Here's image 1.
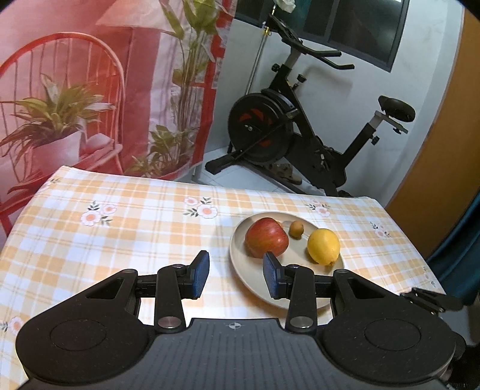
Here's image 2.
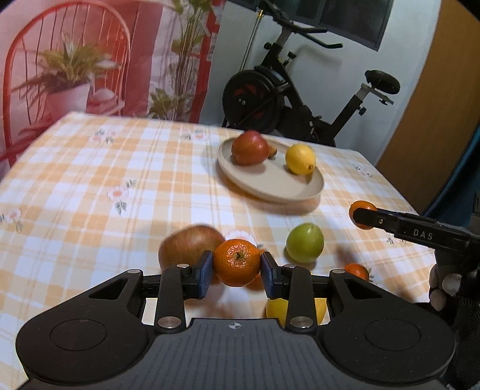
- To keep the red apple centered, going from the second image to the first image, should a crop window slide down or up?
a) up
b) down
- b
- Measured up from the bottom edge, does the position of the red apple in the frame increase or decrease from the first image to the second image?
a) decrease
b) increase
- b
